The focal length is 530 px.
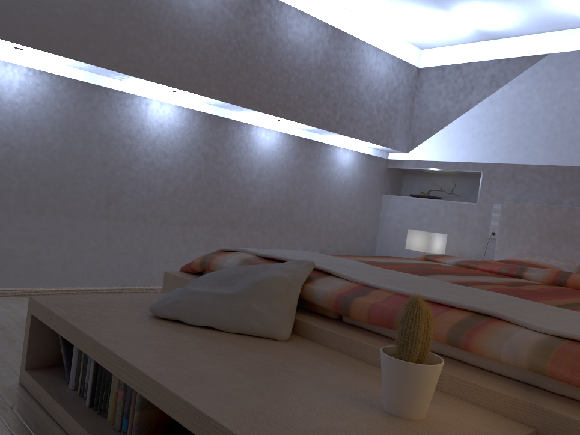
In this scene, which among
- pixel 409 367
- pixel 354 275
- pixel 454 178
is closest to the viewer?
pixel 409 367

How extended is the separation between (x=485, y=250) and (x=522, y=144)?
0.92 metres

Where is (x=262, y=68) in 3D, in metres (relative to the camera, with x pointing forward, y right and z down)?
(3.86, -0.20, -1.08)

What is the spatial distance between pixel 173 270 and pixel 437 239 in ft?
7.01

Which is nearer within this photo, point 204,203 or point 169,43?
point 169,43

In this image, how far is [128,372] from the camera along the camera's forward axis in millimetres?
1310

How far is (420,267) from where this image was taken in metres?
2.66

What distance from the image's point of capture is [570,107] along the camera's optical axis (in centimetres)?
410

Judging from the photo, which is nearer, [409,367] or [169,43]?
[409,367]

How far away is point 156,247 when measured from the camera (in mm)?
3690

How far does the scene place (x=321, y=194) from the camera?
4741mm

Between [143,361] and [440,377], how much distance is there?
2.52 ft

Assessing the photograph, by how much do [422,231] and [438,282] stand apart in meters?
2.29

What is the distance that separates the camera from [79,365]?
68.1 inches

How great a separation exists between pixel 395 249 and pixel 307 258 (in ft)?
9.86

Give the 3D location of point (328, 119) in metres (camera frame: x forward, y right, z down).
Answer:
(4.38, 0.32, -0.81)

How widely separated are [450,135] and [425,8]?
1.20 meters

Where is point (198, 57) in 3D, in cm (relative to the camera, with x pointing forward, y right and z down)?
(350, -60, -104)

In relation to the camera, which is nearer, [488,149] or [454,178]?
[488,149]

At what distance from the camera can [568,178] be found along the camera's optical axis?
4.07 metres

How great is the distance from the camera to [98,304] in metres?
1.87

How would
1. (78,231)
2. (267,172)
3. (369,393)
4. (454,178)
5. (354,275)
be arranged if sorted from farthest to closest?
1. (454,178)
2. (267,172)
3. (78,231)
4. (354,275)
5. (369,393)

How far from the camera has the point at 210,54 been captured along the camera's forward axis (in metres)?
3.56
